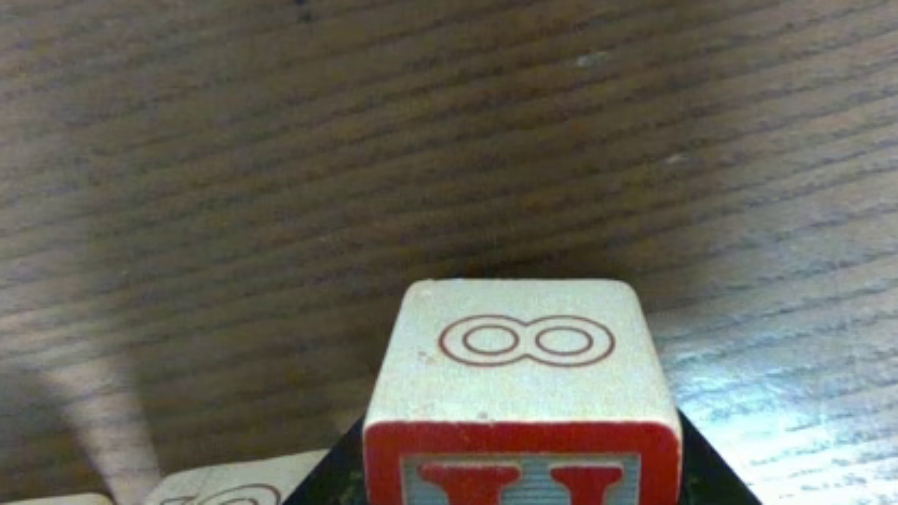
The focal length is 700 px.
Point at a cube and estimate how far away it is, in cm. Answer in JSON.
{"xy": [519, 424], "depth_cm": 6.6}
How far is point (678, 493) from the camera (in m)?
0.068
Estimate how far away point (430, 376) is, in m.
0.073
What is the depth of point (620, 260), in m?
0.098
